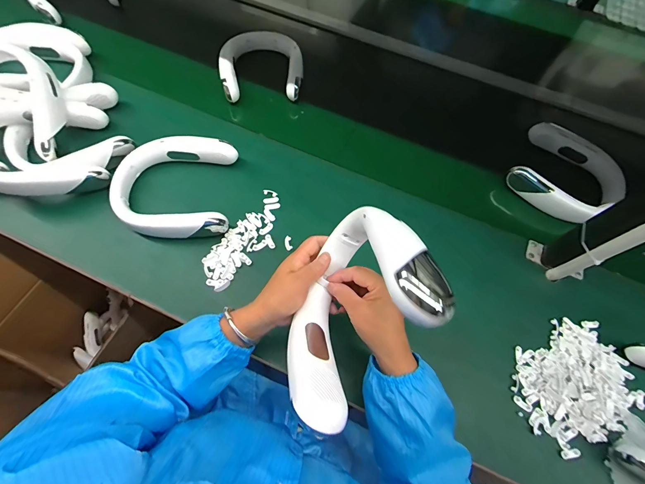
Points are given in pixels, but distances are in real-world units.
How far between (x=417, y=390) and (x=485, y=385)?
0.318 meters

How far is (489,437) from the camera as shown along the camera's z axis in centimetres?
53.5

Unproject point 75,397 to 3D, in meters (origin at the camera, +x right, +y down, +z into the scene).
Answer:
(-0.271, 0.171, 0.346)

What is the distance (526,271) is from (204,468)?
625mm

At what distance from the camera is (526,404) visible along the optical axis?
503 millimetres

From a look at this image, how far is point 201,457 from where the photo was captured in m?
0.300

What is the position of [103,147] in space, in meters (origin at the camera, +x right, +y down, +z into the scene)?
(-0.410, -0.177, 0.591)

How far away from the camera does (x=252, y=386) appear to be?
560 mm

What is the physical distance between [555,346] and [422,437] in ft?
1.209

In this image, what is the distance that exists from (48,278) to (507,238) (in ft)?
4.182

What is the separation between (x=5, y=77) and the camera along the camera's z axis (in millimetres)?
642

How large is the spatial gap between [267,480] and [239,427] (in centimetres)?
8.9

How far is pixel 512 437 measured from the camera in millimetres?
479

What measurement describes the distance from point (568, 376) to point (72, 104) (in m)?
1.026

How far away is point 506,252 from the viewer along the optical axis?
2.123ft

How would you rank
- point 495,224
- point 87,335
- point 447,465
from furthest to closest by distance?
point 87,335
point 495,224
point 447,465

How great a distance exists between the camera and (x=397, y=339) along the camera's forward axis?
0.362 m

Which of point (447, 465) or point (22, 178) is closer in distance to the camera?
point (447, 465)

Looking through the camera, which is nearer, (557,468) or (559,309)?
(557,468)

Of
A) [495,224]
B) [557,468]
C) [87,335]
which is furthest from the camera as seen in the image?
[87,335]

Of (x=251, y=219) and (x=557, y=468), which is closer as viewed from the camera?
(x=557, y=468)

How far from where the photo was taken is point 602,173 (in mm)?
666

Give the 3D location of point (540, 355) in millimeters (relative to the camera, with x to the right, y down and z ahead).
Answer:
(371, 193, 537)
